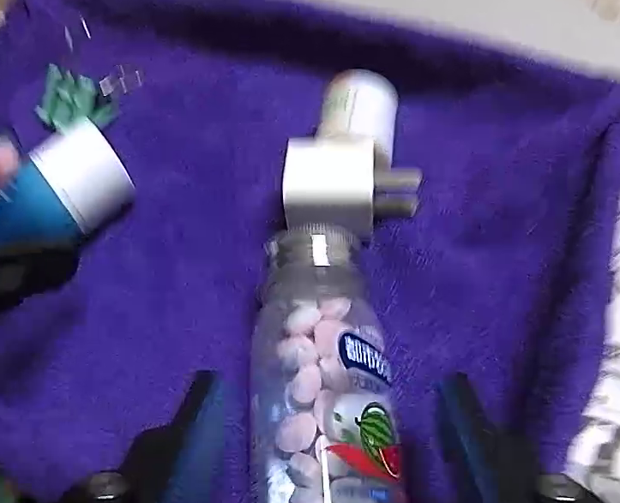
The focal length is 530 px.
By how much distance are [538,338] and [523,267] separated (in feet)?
0.104

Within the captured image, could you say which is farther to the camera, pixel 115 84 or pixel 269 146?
pixel 115 84

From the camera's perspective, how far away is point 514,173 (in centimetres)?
17.4

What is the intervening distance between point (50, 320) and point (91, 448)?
0.052m

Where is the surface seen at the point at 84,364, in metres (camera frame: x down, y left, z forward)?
(0.037, 0.075, 0.162)

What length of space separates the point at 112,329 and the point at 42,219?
0.045 m

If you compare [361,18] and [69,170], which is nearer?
[69,170]

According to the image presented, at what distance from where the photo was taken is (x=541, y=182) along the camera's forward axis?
0.167m

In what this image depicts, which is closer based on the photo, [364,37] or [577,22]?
[364,37]

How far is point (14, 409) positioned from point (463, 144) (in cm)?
18.9

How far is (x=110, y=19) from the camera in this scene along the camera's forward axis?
0.868 feet

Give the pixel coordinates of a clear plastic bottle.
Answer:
(329,397)

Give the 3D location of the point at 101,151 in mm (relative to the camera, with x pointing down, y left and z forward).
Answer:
(-35, 74, 175)

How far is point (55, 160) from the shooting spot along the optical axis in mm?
170

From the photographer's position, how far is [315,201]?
0.528 feet

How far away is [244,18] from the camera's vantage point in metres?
0.231

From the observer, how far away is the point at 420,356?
6.00 inches

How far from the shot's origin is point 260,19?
0.746ft
